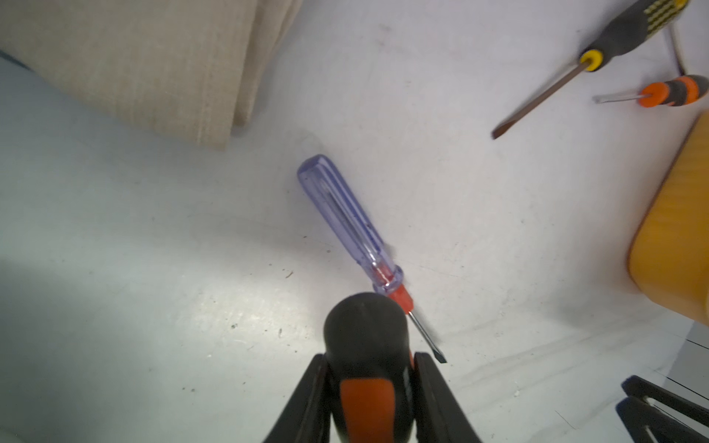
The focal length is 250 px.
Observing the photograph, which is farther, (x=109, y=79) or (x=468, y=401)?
(x=468, y=401)

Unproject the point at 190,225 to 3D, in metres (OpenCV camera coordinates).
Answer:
(-0.079, 0.001, 0.113)

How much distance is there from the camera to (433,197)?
16.4cm

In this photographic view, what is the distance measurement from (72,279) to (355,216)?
12.0cm

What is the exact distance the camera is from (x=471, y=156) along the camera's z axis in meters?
0.17

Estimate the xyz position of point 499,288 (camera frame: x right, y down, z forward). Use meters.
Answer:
(0.113, 0.052, 0.210)

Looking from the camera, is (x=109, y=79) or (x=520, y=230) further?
(x=520, y=230)

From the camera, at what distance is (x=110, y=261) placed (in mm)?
104

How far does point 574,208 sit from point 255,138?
0.887 feet

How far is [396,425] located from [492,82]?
7.23 inches

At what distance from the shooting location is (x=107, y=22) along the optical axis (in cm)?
8.0

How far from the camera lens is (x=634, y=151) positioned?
251 mm

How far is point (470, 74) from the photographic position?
15.5 centimetres

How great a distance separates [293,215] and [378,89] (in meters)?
0.08

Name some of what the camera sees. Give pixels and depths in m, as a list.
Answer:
- orange-handled screwdriver (363, 329): 0.078 m
- blue-handled screwdriver (345, 217): 0.128 m

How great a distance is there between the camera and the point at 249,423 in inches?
5.75

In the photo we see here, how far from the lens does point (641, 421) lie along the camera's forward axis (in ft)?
0.59

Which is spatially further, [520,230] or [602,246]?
[602,246]
